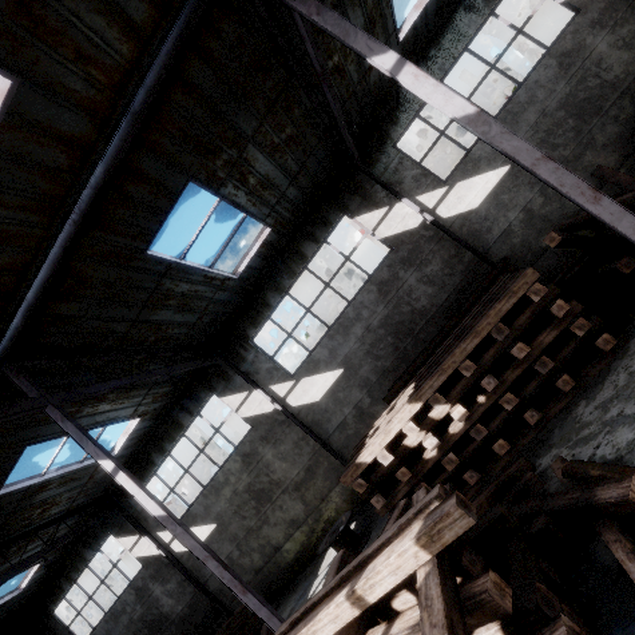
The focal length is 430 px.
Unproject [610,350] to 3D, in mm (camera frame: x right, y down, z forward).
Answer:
(4932, 602, 7467)

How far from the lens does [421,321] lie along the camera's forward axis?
14.1 meters

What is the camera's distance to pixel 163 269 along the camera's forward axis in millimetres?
10583

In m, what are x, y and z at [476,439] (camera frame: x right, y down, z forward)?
(2.86, 2.23, 7.71)

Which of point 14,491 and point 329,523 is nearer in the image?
point 14,491

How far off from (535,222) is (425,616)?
12839 millimetres

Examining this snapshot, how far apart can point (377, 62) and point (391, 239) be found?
8.13 m

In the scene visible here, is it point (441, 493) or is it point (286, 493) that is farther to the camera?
point (286, 493)

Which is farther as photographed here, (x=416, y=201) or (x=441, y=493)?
(x=416, y=201)

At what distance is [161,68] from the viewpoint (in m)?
7.11

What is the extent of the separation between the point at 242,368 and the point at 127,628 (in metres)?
12.8

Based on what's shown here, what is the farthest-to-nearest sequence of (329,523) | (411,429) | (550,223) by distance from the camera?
(329,523) > (550,223) > (411,429)

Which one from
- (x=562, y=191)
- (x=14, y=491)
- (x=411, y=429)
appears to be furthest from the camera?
(x=14, y=491)

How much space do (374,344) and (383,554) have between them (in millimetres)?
10722

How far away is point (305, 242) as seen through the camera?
48.9ft

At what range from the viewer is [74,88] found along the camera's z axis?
20.0 feet

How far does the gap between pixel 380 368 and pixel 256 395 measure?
15.1 ft

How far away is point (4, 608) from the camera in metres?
16.1

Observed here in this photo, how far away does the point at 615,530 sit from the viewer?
4116mm

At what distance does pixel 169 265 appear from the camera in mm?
10654

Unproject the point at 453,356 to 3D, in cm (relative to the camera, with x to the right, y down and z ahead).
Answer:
(249, 74, 796)

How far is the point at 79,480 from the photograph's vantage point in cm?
1412

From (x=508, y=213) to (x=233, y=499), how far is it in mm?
13651
